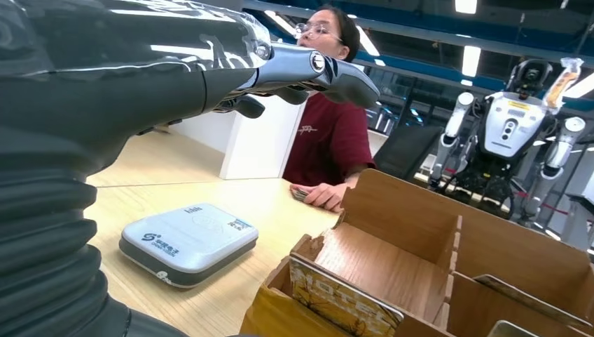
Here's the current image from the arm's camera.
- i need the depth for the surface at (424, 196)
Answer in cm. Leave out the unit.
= 25.7
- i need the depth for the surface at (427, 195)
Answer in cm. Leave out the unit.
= 25.6
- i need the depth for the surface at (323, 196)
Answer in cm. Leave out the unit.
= 55.4
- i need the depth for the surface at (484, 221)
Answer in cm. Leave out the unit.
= 23.6
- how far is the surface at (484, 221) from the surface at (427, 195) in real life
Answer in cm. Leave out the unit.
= 4.6
